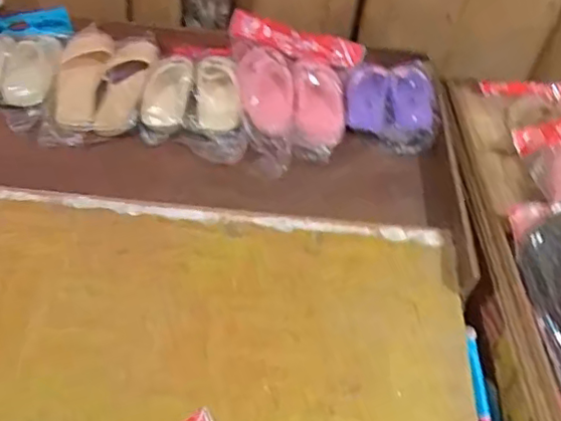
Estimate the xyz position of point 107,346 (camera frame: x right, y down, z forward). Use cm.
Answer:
(-22.7, 17.7, 79.1)

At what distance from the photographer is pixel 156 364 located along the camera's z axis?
2.562ft

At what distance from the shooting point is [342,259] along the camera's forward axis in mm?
916

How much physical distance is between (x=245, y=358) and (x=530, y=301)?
0.404m

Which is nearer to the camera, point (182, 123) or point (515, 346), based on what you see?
point (515, 346)

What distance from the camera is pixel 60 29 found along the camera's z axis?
1.106m

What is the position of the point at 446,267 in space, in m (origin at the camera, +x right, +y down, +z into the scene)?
(0.238, 0.081, 0.912)

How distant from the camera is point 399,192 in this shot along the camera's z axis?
1.043 meters

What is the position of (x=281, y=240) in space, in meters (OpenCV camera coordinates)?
(0.000, 0.045, 0.923)

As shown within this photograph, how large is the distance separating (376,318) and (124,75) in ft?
1.950

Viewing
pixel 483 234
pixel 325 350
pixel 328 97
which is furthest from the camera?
pixel 328 97

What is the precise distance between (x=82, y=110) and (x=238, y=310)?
1.755 feet

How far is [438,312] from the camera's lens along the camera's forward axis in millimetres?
881

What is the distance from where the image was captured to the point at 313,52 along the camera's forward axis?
3.877ft

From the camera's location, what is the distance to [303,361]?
0.828 metres

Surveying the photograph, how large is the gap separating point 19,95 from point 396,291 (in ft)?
2.286

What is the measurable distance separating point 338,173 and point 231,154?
0.598 feet

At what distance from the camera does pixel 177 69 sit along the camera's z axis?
1061 mm

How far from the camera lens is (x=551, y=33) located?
126.0 cm

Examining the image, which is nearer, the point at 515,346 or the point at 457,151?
the point at 515,346

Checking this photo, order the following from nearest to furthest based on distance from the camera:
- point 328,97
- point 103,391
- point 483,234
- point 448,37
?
point 103,391
point 483,234
point 328,97
point 448,37

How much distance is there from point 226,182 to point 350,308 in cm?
29.4

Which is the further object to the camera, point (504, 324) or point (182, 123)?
point (182, 123)
